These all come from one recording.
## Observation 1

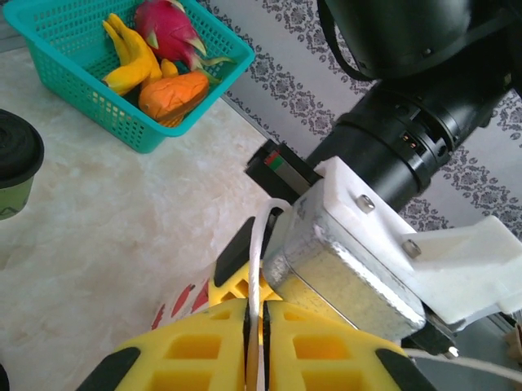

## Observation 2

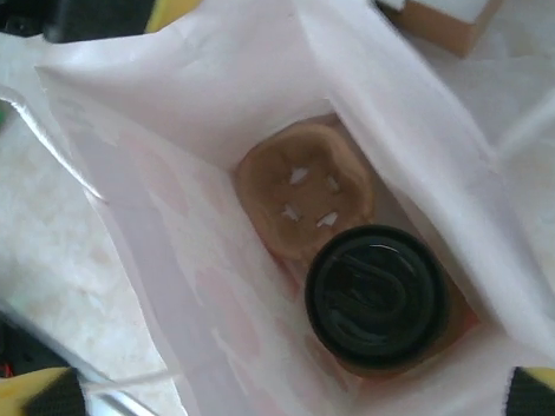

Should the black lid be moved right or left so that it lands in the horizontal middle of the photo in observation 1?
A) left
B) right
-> B) right
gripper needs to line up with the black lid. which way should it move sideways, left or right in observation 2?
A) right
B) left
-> A) right
